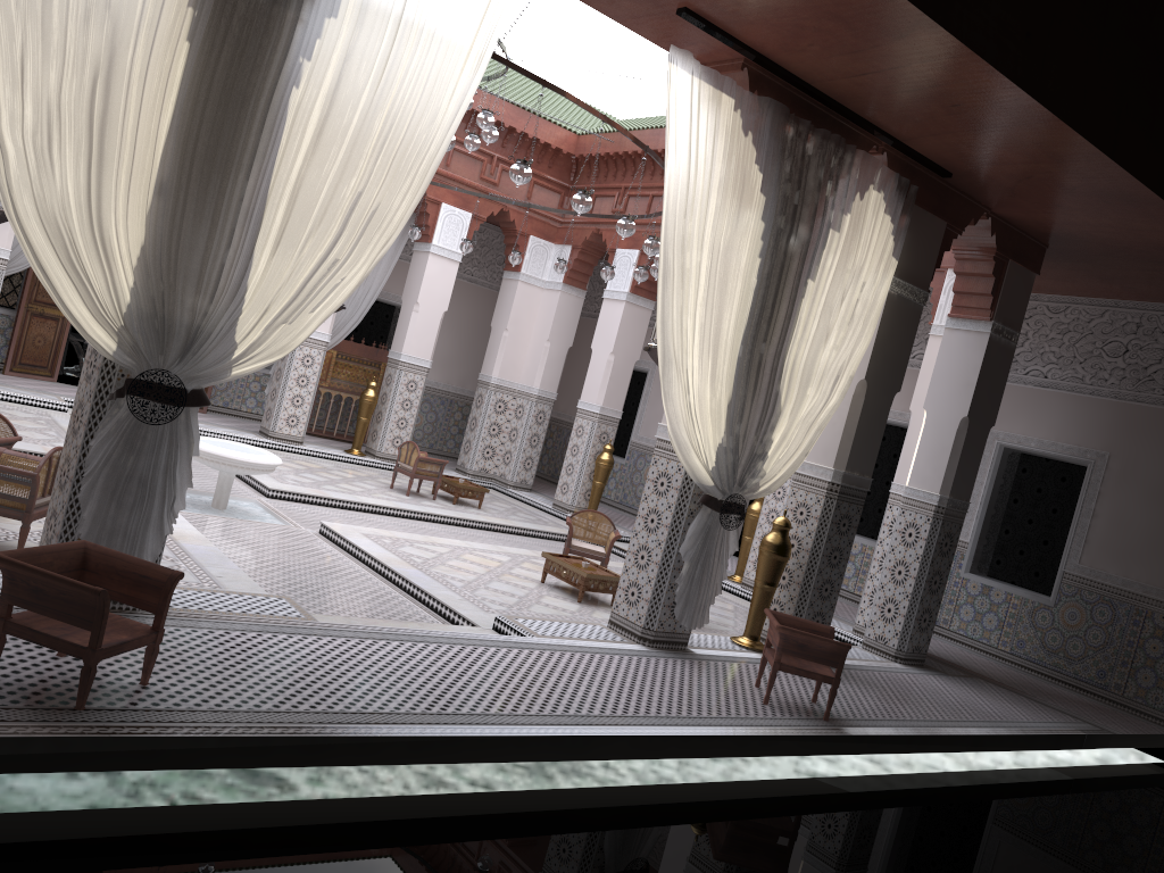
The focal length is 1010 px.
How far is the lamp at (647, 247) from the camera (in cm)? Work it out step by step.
Opposite edges: (651, 218), (647, 279)
Physical size ~ 30.4 cm
Size in pixels = sqrt((651 - 647)**2 + (279 - 218)**2) = 61 px
Distance from the camera = focal length * physical size / size in pixels = 1010 * 30.4 / 61 = 503.3 cm
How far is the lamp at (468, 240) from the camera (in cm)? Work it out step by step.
Opposite edges: (475, 199), (467, 254)
Physical size ~ 32.2 cm
Size in pixels = sqrt((475 - 467)**2 + (254 - 199)**2) = 56 px
Distance from the camera = focal length * physical size / size in pixels = 1010 * 32.2 / 56 = 580.8 cm
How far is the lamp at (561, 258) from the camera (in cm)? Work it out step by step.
Opposite edges: (574, 215), (559, 274)
Physical size ~ 34.1 cm
Size in pixels = sqrt((574 - 559)**2 + (274 - 215)**2) = 61 px
Distance from the camera = focal length * physical size / size in pixels = 1010 * 34.1 / 61 = 564.6 cm
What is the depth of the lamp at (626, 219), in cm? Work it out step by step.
Opposite edges: (643, 152), (628, 237)
Physical size ~ 32.9 cm
Size in pixels = sqrt((643 - 628)**2 + (237 - 152)**2) = 86 px
Distance from the camera = focal length * physical size / size in pixels = 1010 * 32.9 / 86 = 386.4 cm
